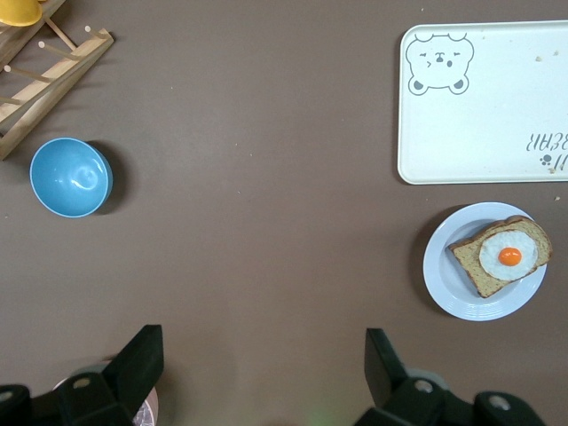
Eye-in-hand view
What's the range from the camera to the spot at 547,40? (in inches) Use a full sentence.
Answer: The range from the camera to the spot at 547,40 is 22.8 in.
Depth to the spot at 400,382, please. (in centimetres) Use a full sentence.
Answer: From the viewpoint of this photo, the spot at 400,382 is 11.2 cm away.
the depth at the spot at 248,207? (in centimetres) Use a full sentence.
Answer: The spot at 248,207 lies at roughly 63.3 cm from the camera.
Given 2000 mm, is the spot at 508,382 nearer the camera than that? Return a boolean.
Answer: true
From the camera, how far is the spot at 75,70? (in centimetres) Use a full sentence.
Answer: Seen from the camera, the spot at 75,70 lies at a depth of 57.9 cm.
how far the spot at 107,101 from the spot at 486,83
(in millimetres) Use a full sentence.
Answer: The estimated distance from the spot at 486,83 to the spot at 107,101 is 666 mm.
